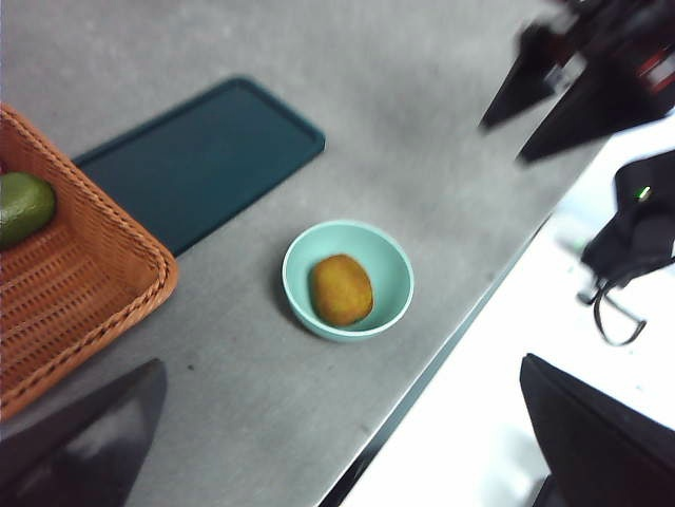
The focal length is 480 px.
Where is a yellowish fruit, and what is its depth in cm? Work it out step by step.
Pixel: (341, 287)
Opposite edges: (332, 256), (349, 325)
Apparent size = √((349 - 332)² + (325 - 256)²) = 71 px
Actual size ≈ 6.8 cm
Depth = focal length · actual size / apparent size = 480 · 6.8 / 71 = 46.0 cm
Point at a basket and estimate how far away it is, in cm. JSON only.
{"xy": [74, 285], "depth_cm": 42.3}
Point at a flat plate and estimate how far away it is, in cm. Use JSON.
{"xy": [200, 158], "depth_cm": 54.5}
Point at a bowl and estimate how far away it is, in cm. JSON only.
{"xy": [392, 260], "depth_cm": 46.7}
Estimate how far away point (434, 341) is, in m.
0.472
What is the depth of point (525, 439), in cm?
43.4
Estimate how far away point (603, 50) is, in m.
0.274
